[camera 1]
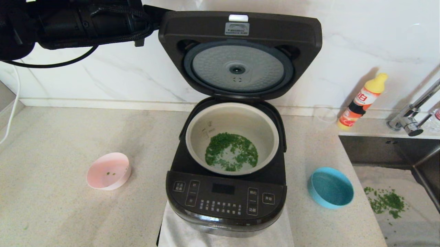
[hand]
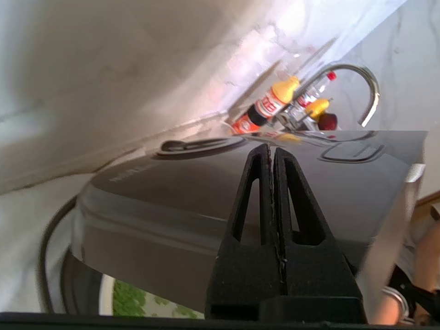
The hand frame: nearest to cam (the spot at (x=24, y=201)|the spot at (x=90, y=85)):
the spot at (x=90, y=85)
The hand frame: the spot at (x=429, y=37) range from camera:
74.0 cm
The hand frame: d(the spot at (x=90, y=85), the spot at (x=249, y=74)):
38.9 cm
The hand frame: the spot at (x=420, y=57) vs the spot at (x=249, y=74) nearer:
the spot at (x=249, y=74)
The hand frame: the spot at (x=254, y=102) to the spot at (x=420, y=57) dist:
46.3 cm
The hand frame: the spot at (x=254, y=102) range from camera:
78.9 cm
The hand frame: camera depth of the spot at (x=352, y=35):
78.1 cm
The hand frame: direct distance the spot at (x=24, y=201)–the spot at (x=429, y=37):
93.5 cm
